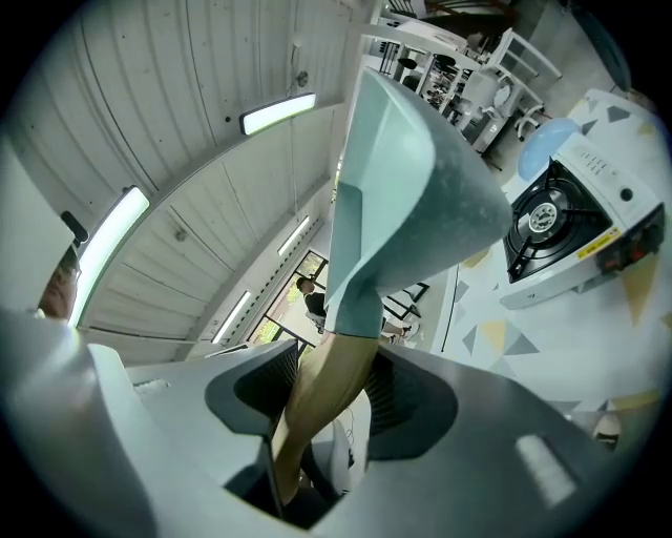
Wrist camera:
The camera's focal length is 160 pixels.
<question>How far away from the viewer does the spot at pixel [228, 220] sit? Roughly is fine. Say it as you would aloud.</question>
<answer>One hundred ninety-eight centimetres.</answer>
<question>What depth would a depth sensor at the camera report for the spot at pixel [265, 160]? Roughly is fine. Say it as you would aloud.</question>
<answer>One hundred ninety-six centimetres.</answer>
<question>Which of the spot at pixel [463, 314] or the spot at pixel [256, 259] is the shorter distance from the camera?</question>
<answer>The spot at pixel [463, 314].</answer>
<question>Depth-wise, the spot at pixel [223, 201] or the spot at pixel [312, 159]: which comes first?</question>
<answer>The spot at pixel [223, 201].</answer>
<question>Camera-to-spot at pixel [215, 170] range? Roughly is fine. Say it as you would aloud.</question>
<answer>One hundred thirty-seven centimetres.</answer>
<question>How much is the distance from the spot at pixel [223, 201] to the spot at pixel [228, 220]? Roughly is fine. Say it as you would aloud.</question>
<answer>Thirty-three centimetres.</answer>
